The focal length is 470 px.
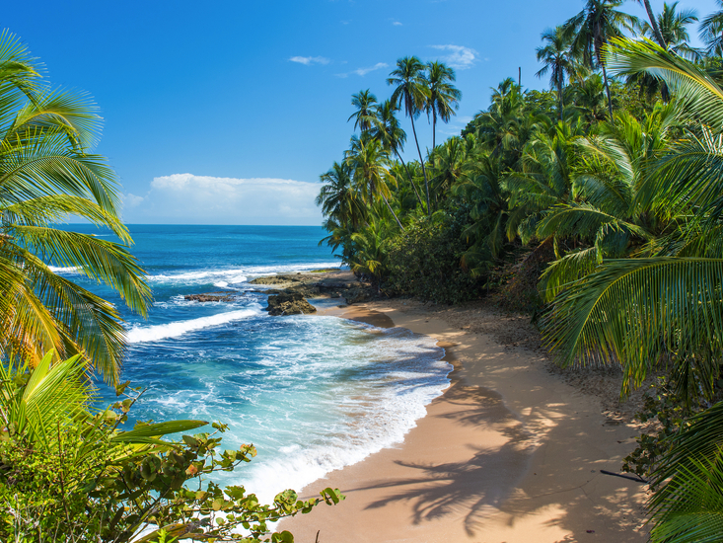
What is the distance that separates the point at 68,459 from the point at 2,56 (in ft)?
16.1

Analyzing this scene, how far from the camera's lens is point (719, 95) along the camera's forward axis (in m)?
4.71

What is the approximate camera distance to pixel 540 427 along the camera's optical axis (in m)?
9.55

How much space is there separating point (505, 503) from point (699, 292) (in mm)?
4265

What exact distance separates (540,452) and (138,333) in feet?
61.1

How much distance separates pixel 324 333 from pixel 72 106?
52.2 feet

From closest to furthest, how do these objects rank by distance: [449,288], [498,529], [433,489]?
[498,529]
[433,489]
[449,288]

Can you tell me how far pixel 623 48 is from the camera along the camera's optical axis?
462 centimetres

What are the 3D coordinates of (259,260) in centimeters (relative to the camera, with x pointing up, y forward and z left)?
(165, 6807, 1500)

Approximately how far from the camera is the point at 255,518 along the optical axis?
2075 mm

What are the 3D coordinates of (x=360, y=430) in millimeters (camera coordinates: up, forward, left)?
(-3345, 9896, 39)

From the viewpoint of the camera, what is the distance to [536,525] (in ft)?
20.9

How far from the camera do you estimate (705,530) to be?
9.46 feet

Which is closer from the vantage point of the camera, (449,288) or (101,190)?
(101,190)

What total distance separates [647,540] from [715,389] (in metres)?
2.08

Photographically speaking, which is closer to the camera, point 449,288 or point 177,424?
point 177,424

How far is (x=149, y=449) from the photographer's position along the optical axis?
86.4 inches

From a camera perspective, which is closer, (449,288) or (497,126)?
(449,288)

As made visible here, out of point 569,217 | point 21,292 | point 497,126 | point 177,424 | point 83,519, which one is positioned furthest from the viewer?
point 497,126

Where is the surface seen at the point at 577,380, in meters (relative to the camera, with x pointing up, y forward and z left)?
(-2.58, 11.58, -5.07)

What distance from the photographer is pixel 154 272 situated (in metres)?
49.1

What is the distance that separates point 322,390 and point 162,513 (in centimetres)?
1087

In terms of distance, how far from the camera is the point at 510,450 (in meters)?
8.66
